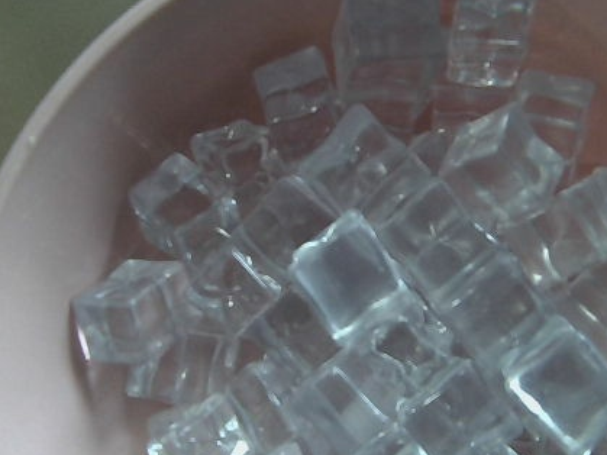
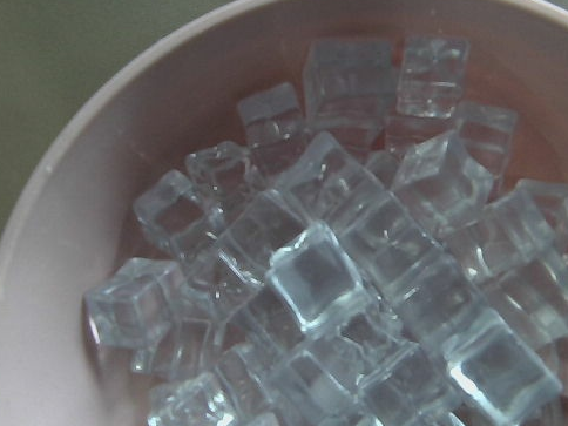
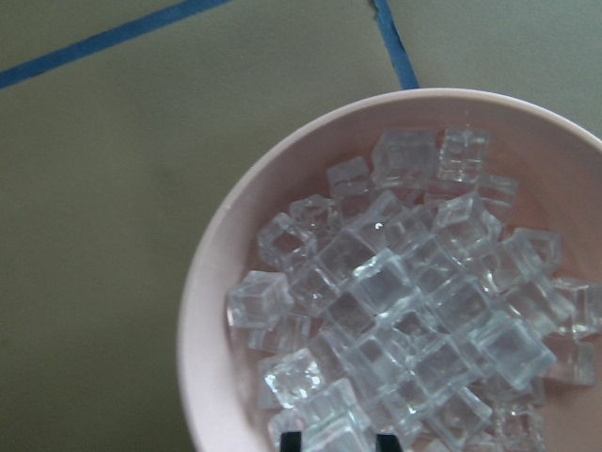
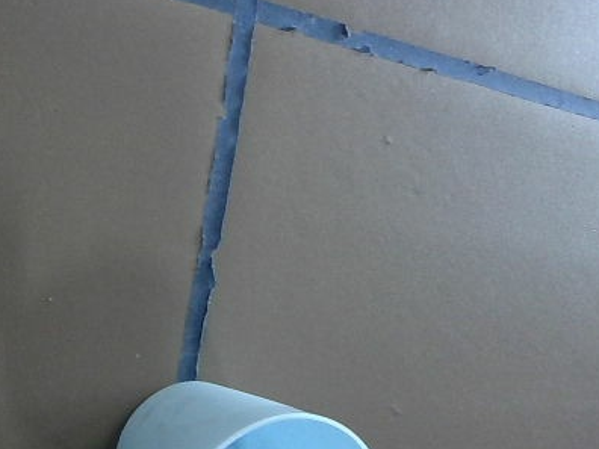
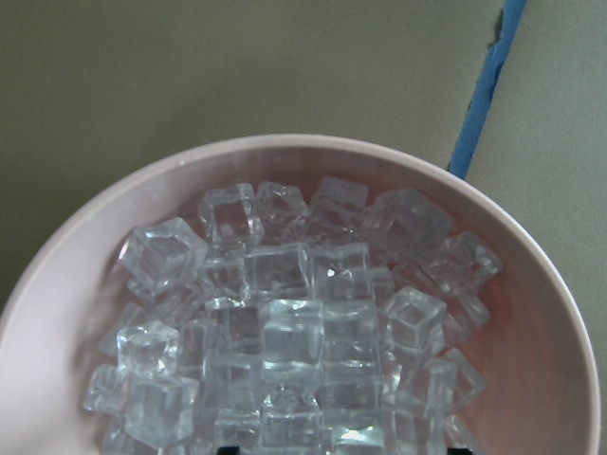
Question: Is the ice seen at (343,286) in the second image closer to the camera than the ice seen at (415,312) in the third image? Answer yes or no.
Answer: Yes.

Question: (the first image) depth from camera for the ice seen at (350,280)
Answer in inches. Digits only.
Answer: 6.0

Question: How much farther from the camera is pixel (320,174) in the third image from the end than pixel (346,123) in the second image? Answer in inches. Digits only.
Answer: 1.8

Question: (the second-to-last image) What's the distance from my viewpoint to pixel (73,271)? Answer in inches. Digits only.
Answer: 10.1

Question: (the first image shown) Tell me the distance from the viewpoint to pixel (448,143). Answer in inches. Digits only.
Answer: 7.0

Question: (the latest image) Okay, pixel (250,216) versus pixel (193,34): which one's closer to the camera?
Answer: pixel (250,216)

